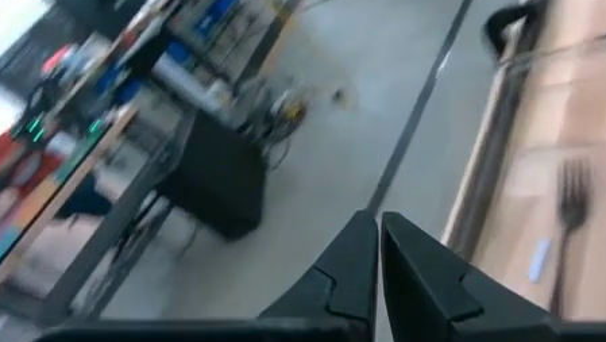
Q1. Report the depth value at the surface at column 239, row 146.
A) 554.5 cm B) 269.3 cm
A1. B

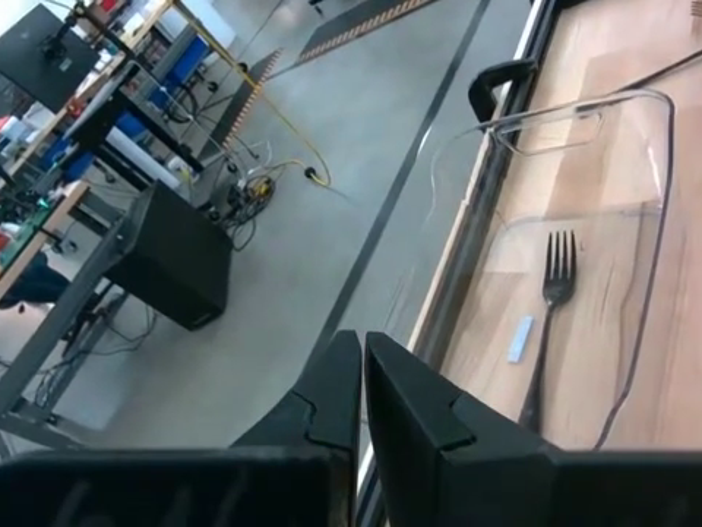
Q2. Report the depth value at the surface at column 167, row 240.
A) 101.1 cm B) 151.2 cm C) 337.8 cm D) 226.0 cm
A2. D

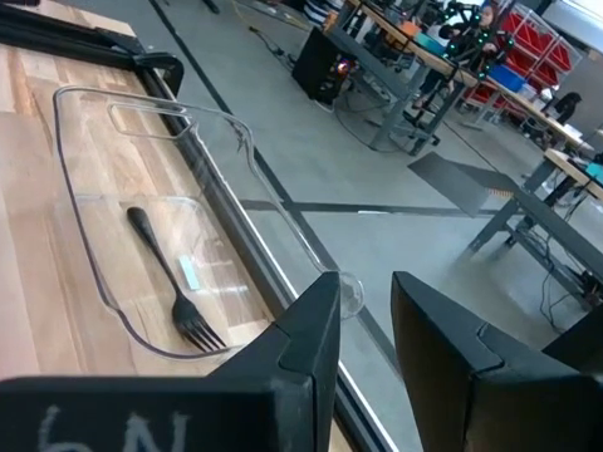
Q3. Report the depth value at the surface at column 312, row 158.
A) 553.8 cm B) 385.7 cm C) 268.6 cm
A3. C

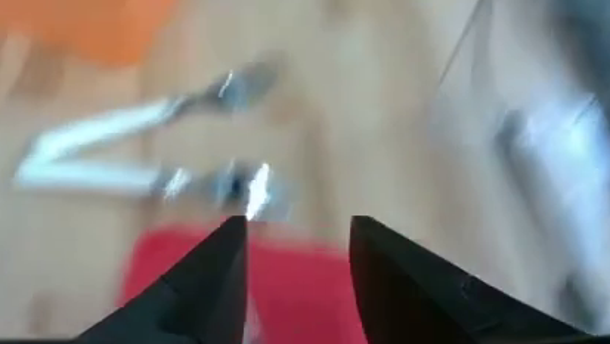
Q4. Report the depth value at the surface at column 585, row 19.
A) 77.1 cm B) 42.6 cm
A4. B

